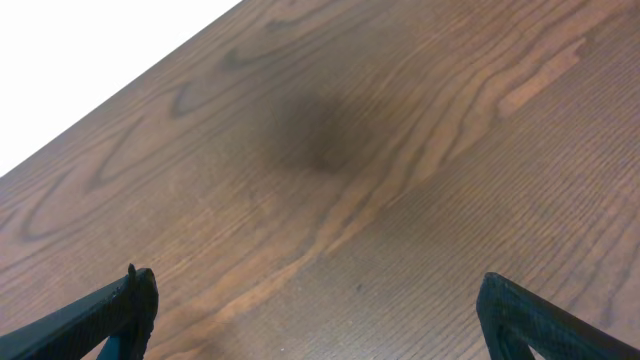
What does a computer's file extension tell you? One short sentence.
It indicates what type of file it is.

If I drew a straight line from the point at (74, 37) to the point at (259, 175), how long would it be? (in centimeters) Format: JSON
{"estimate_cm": 26}

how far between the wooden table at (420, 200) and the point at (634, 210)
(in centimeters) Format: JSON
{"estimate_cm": 18}

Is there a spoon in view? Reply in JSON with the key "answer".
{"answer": "no"}

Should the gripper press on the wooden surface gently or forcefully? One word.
Gently

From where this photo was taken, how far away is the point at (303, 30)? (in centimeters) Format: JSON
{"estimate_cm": 41}

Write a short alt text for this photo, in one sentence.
Two black gripper fingertips above a bare brown wood-grain surface.

